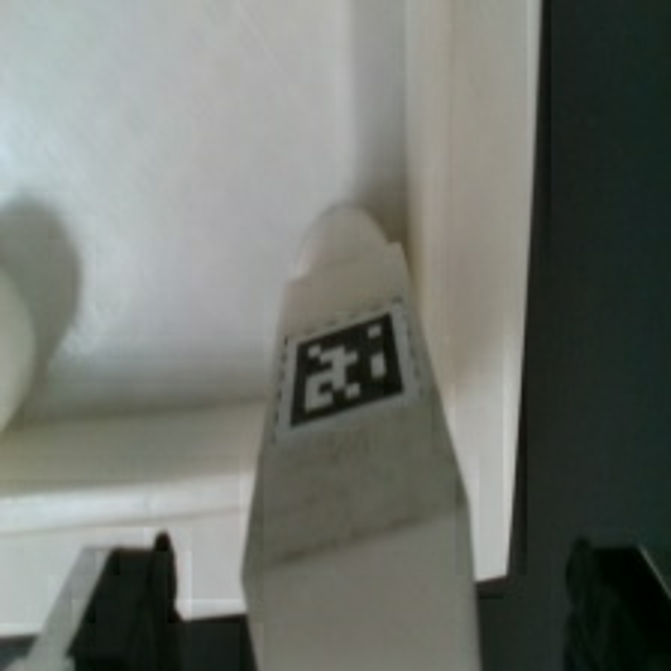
How far from the camera would you say the spot at x=280, y=378 is (cm)?
Answer:
9.4
What's the depth to the spot at x=127, y=79 (cm)?
Answer:
13.3
i need the depth for the spot at x=441, y=633
Measure in cm.
Answer:
6.6
